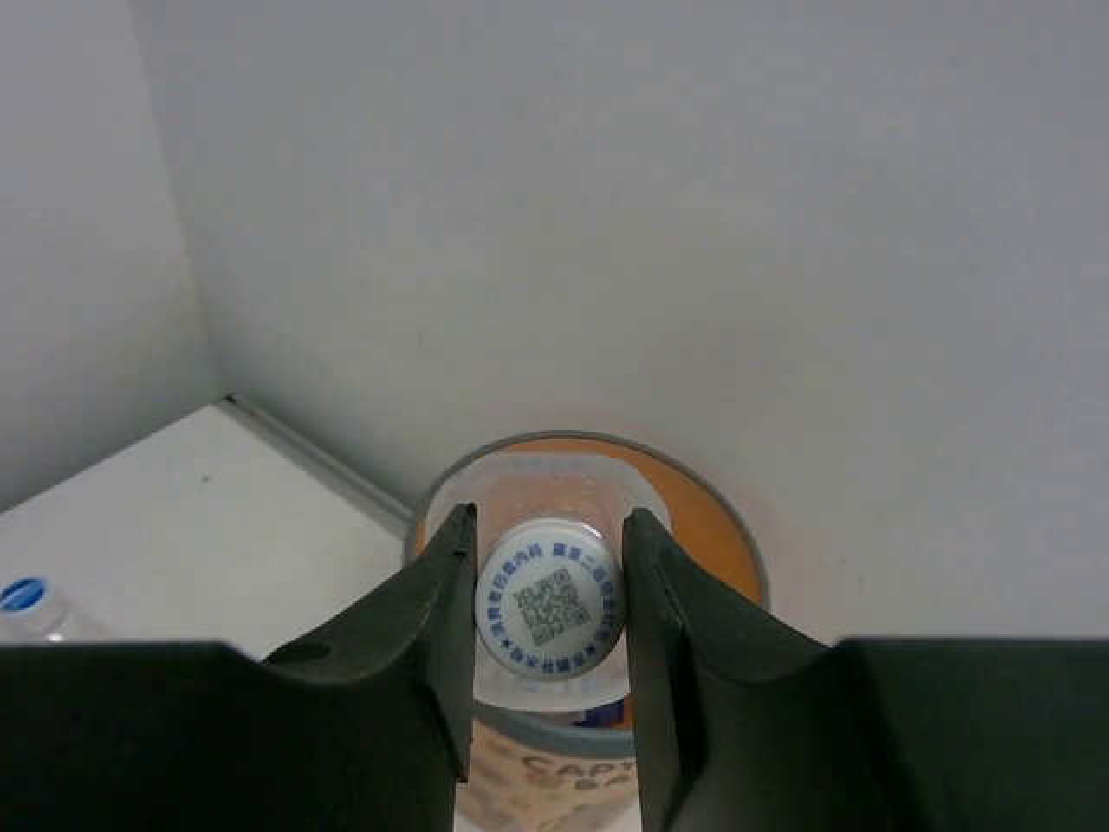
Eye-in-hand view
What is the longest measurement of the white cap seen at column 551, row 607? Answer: Roughly 1.2 inches.
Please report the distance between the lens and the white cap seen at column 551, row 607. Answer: Roughly 4.8 inches.
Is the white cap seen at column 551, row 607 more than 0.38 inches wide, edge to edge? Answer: Yes.
